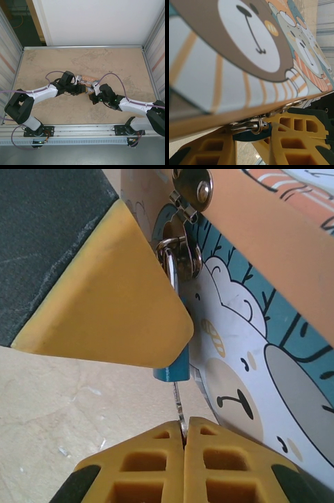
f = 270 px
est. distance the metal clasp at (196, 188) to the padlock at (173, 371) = 5.0 centimetres.
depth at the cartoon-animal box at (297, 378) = 5.5 centimetres.
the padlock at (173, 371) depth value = 8.1 centimetres.
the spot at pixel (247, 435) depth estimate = 7.8 centimetres.
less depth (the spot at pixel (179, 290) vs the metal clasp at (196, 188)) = The metal clasp at (196, 188).
